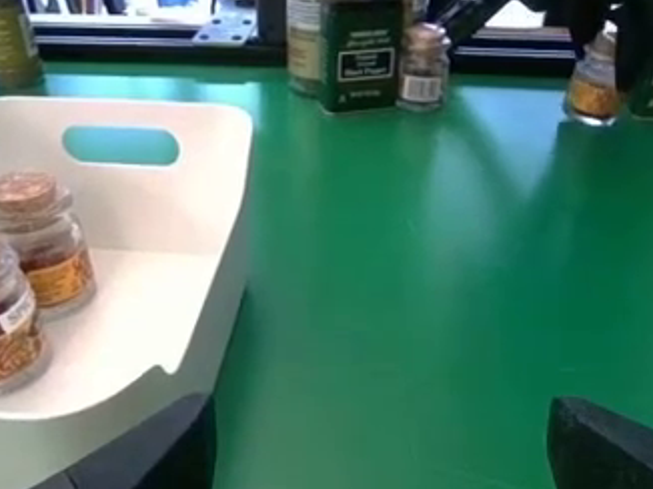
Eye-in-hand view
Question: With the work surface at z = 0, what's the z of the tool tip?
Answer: ~10.8 centimeters

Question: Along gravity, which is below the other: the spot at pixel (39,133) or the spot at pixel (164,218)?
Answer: the spot at pixel (164,218)

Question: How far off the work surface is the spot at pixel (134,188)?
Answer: ~3.9 centimeters

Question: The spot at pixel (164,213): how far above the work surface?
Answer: ~2.6 centimeters

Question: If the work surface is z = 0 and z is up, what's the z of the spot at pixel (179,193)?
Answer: ~3.8 centimeters

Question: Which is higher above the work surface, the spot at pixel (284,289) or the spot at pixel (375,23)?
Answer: the spot at pixel (375,23)

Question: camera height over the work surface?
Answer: ~19.1 centimeters

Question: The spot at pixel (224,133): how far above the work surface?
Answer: ~7.1 centimeters

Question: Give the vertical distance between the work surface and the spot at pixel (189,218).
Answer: ~2.5 centimeters

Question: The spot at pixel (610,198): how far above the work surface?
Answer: ~0.0 centimeters

